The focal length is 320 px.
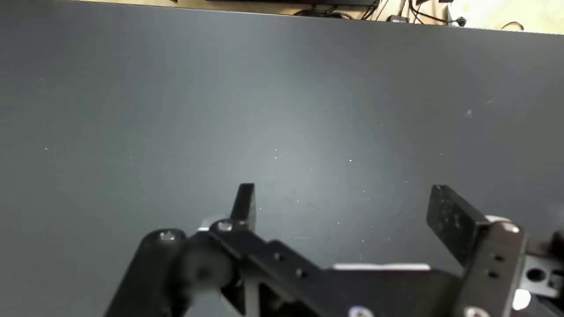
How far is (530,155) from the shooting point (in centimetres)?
52.2

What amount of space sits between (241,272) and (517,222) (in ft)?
2.052

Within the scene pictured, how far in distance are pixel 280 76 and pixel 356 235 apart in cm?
30.3

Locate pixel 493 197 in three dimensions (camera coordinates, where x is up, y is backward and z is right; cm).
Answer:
(-6.2, -54.5, 35.3)

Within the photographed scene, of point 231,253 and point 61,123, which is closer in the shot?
point 231,253

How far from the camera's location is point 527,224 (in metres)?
0.559

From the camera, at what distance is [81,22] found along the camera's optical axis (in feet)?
1.530

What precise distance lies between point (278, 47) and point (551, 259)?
16.72 inches

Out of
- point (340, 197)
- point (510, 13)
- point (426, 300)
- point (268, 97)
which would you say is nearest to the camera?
point (426, 300)

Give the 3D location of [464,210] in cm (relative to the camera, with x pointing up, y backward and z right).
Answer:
(-2.1, -13.1, 7.3)

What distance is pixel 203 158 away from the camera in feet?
1.745

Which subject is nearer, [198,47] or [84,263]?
[198,47]

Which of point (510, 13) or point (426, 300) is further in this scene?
point (510, 13)

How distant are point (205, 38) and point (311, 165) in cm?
25.2

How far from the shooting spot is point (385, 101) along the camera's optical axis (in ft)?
1.631

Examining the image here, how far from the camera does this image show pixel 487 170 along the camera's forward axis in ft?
1.740

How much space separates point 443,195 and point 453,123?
414mm

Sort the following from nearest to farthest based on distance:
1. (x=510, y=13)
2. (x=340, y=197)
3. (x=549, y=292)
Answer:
(x=549, y=292), (x=340, y=197), (x=510, y=13)

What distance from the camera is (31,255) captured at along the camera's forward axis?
601 millimetres

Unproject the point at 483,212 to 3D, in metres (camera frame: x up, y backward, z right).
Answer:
(-0.090, -0.554, 0.342)

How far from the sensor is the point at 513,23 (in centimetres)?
122.4

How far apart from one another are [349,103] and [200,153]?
25.2 centimetres

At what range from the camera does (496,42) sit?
468 millimetres
